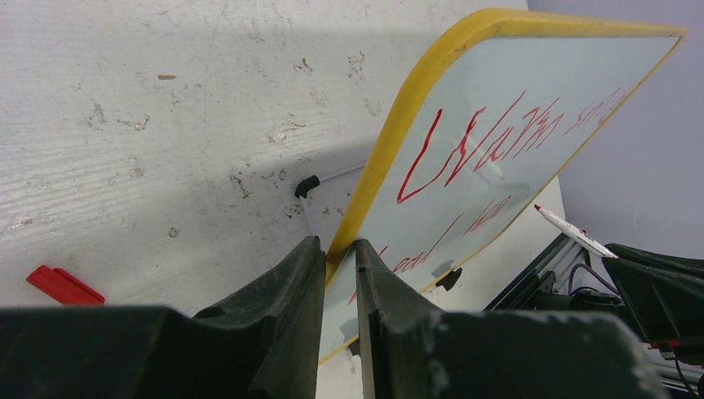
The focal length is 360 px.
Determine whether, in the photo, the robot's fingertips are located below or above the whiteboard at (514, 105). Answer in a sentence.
The robot's fingertips appear below the whiteboard at (514, 105) in the photo.
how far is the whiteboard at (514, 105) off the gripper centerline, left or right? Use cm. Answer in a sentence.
Lining my fingers up with the whiteboard at (514, 105) takes a sideways move of 7.5 centimeters right.
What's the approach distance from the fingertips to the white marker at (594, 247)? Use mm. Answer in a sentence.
Depth-wise, along the approach, the white marker at (594, 247) lies in front of the fingers by 91 millimeters.
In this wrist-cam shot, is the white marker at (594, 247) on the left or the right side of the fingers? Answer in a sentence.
Aligning the TCP with the white marker at (594, 247) requires a shift to the right.
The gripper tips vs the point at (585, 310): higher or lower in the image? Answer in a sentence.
In the image, the gripper tips appear higher than the point at (585, 310).
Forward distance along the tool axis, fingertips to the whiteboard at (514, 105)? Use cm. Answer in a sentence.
The forward offset of the whiteboard at (514, 105) from the gripper's fingertips along the approach axis is 4.8 centimeters.
